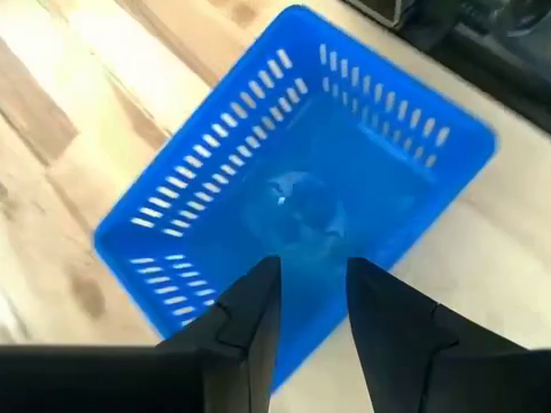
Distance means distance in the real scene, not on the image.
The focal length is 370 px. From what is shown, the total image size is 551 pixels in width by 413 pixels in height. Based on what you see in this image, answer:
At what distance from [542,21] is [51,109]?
342mm

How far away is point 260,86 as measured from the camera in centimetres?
19.1

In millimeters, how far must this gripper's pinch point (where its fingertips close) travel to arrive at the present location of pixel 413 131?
104

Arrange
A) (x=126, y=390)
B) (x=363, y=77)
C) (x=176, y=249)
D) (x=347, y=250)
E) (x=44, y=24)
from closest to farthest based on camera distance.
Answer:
(x=126, y=390)
(x=363, y=77)
(x=347, y=250)
(x=176, y=249)
(x=44, y=24)

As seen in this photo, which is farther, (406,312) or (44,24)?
(44,24)

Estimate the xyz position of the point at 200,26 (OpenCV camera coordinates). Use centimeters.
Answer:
(-5.5, -13.1, 27.2)

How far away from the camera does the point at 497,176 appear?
193 millimetres

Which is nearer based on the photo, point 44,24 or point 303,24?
point 303,24

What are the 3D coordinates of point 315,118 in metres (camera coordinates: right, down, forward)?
(0.024, -0.053, 0.224)

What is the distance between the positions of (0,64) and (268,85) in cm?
27.9

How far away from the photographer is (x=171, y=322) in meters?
0.17

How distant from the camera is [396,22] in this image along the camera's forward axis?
0.21m

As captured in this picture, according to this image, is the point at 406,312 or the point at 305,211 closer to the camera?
the point at 406,312

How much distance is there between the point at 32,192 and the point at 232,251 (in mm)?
177

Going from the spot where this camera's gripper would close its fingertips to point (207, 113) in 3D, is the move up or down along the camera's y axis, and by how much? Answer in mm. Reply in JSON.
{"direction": "up", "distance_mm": 64}

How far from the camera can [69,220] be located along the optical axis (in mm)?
273

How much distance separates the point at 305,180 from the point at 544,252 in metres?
0.13

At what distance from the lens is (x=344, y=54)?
0.17 meters

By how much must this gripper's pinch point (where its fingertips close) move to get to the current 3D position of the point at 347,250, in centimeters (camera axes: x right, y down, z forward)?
(2.6, 0.4, 9.6)

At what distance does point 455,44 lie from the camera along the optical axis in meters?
0.21

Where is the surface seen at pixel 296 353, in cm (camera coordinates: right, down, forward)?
(0.8, 5.8, 14.5)

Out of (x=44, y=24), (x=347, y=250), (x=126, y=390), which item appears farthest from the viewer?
(x=44, y=24)

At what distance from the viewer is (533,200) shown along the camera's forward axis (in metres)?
0.19

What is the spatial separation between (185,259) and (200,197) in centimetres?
4.0

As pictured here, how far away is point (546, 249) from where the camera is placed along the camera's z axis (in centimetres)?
18.0

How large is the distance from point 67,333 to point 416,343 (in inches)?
10.29

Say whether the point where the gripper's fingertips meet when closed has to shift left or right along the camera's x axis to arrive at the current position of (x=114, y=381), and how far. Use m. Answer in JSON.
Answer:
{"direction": "left", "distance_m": 0.028}
